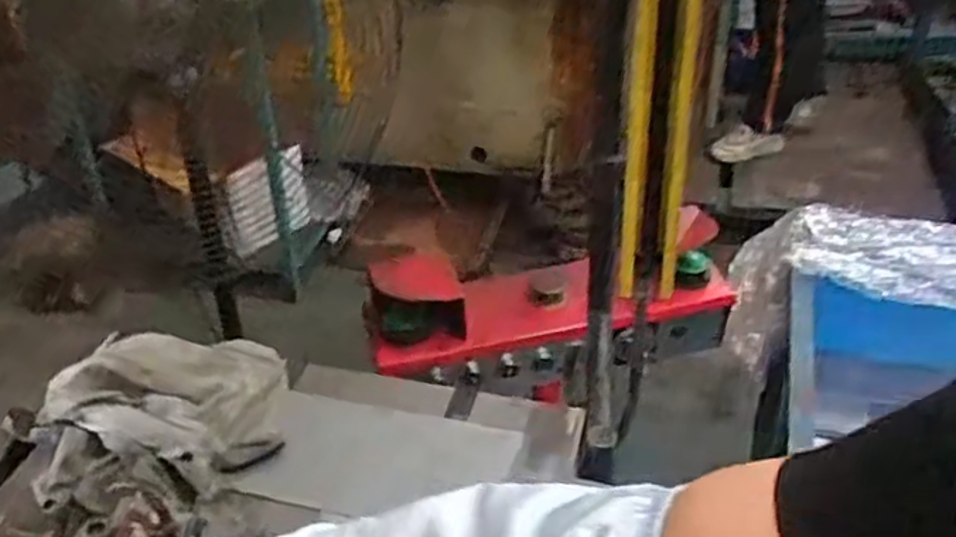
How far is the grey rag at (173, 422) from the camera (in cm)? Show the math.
Edges: (30, 439), (284, 439)
True size ≈ 22.7 cm
Apparent size = 284 − 30 = 254 px
Focal length ≈ 880 px
Distance = focal length × true size ÷ apparent size = 880 × 22.7 ÷ 254 = 78.6 cm
